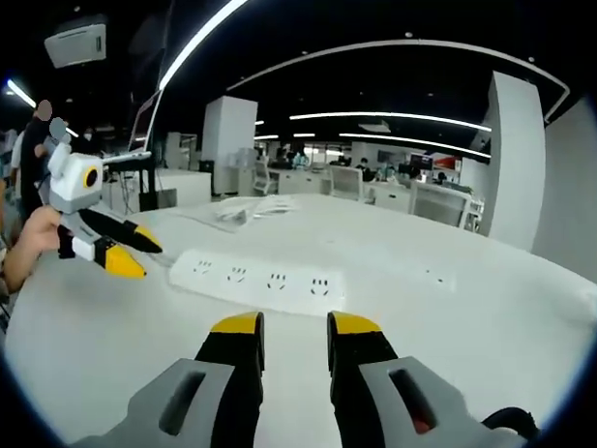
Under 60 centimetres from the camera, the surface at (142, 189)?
No.

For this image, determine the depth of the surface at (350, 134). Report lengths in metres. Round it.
4.88 metres.

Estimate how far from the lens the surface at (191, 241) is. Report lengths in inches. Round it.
15 inches.

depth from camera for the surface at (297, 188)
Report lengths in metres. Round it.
3.01 metres.

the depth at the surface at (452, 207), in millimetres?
1081 millimetres.

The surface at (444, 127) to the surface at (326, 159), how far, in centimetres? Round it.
322 centimetres.

